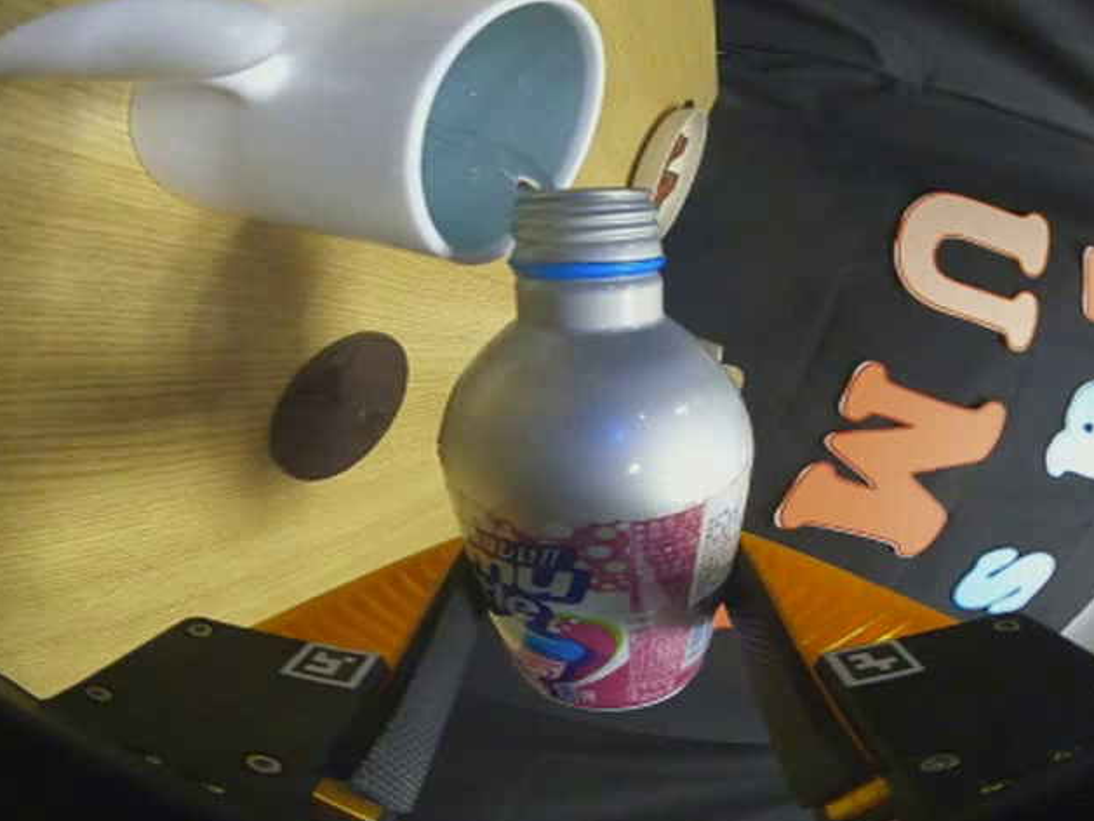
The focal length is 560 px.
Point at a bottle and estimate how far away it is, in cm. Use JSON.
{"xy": [593, 451], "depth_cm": 9.5}
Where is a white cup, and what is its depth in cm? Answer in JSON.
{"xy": [353, 112], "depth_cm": 8.3}
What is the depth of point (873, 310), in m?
0.76
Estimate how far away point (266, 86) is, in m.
0.08
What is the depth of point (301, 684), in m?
0.06
